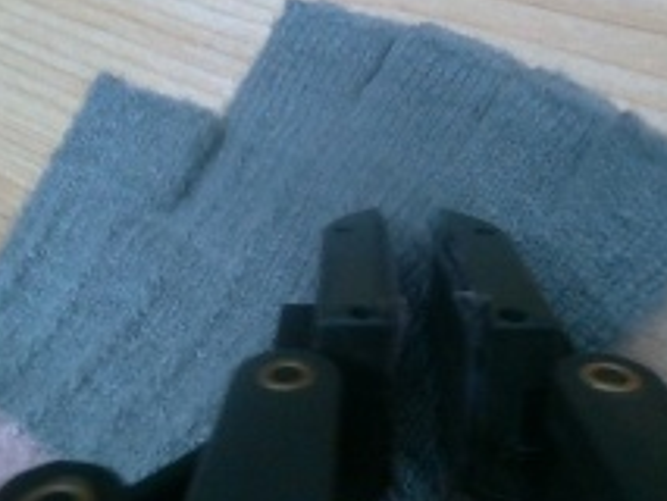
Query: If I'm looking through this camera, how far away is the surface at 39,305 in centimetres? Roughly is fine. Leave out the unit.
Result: 12
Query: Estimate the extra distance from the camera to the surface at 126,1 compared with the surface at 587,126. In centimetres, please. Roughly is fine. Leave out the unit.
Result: 7
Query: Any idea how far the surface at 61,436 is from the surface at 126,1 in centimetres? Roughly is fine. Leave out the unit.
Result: 12
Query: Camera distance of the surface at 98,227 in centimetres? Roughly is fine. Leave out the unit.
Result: 12
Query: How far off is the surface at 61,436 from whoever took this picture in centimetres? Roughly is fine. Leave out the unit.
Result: 11
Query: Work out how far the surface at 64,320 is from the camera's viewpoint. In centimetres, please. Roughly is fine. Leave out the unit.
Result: 12
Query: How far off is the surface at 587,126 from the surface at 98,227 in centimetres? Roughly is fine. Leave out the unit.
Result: 9
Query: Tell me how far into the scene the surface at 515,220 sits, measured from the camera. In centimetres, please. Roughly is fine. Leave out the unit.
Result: 11
